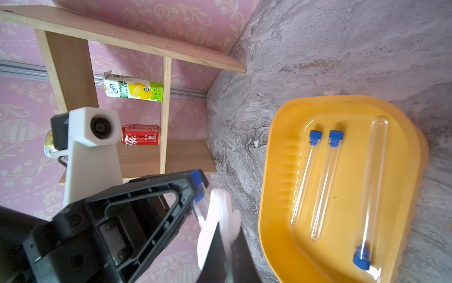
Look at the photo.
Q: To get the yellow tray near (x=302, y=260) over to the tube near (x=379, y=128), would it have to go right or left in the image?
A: Right
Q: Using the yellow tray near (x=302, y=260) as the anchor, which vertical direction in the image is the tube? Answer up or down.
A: Up
